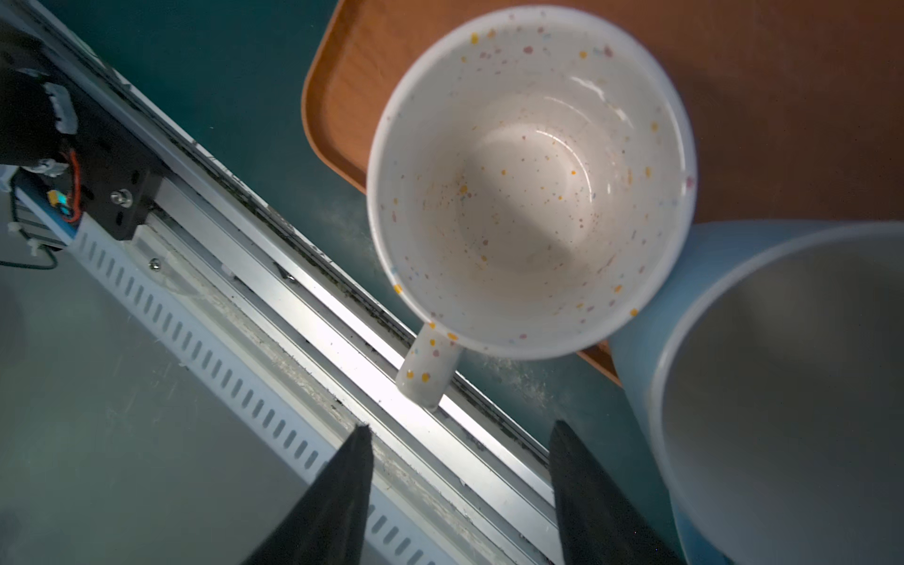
Question: Can you tell how far the tray located at (786, 75) is from the camera? [millimetres]
Answer: Relative to the camera, the tray located at (786, 75) sits at a depth of 147 mm.

Question: In the picture from the camera on the wrist, what's the up/down difference between the tray located at (786, 75) and the gripper's direction line? [millimetres]
Answer: To bring the jaws onto the tray located at (786, 75) vertically in the wrist view, the gripper should travel 93 mm up.

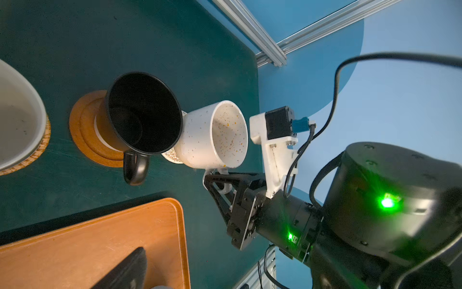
Question: Can you tell how far the black cup located at (138, 115) is from the camera? [millimetres]
Answer: Relative to the camera, the black cup located at (138, 115) sits at a depth of 269 mm.

Question: In the picture from the camera on the wrist, what's the up/down difference between the black cup located at (138, 115) and the gripper's direction line? [millimetres]
Answer: To bring the jaws onto the black cup located at (138, 115) vertically in the wrist view, the gripper should travel 26 mm up.

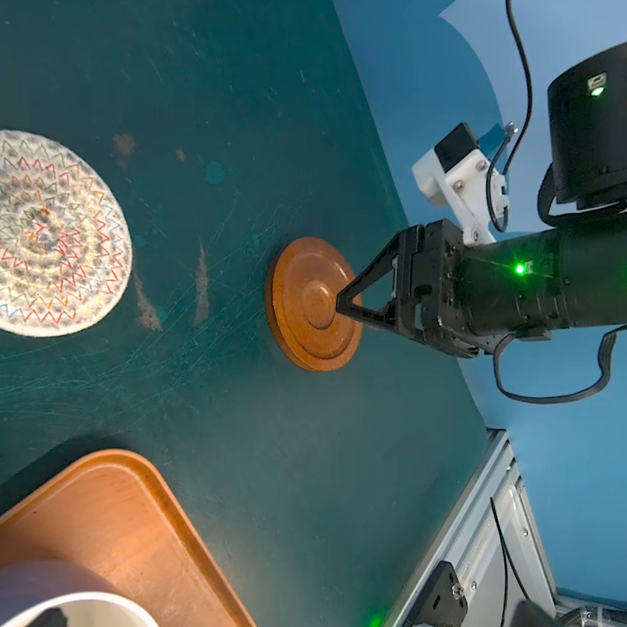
Question: Can you tell how far the orange-brown rectangular tray located at (105, 519) is from the camera? [millimetres]
Answer: Relative to the camera, the orange-brown rectangular tray located at (105, 519) sits at a depth of 254 mm.

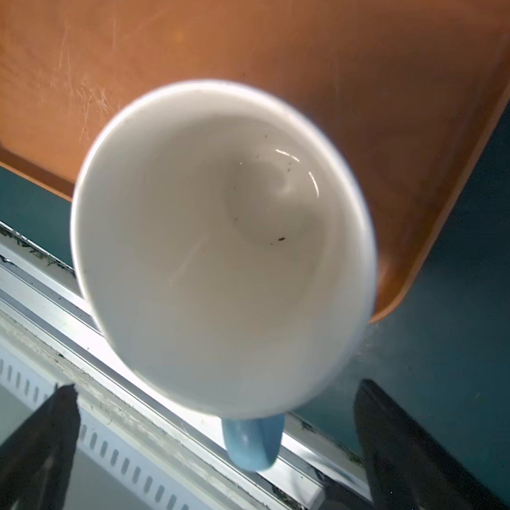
Question: Can you tell how far the tray located at (394, 44) is from the camera? [millimetres]
Answer: Relative to the camera, the tray located at (394, 44) sits at a depth of 144 mm.

